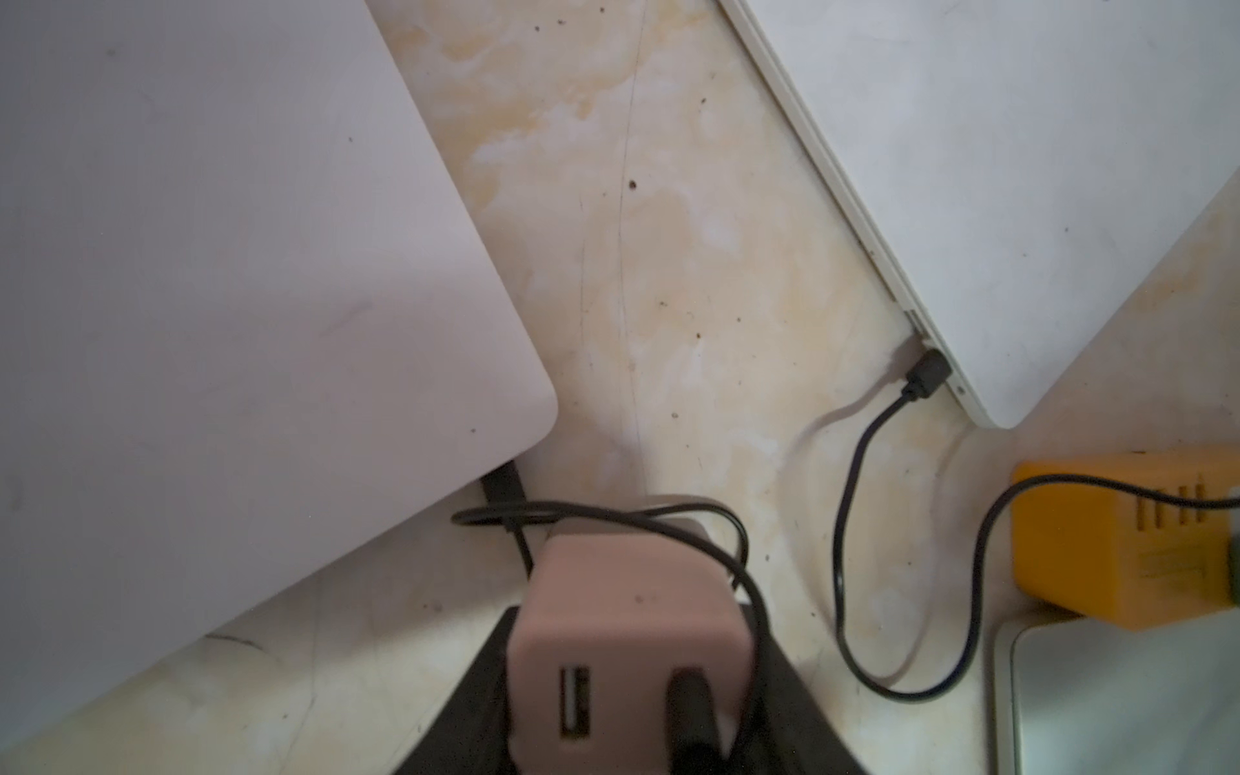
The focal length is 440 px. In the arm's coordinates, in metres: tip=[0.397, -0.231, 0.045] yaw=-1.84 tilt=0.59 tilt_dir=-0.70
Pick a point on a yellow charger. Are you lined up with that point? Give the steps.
Yellow charger: at (1127, 537)
Where the gripper would land: (624, 629)
Offset right in the picture ≈ 0.171 m
Offset up in the picture ≈ 0.006 m
Picture right, in the arm's axes = (cos(yaw), sin(yaw)) = (cos(-1.84), sin(-1.84)) = (-0.266, -0.964)
Picture up, in the arm's axes = (-sin(yaw), cos(yaw)) = (0.964, -0.266)
Move = offset right · picture right + offset up · picture up = 0.171 · (-0.266, -0.964) + 0.006 · (0.964, -0.266) = (-0.040, -0.166) m
Target = tip + move = (0.397, -0.231) + (-0.040, -0.166) = (0.357, -0.397) m
Length of the move = √((-0.040)² + (-0.166)²) = 0.171 m
Lined up (within 0.02 m)? 0.171 ≥ 0.02, so no
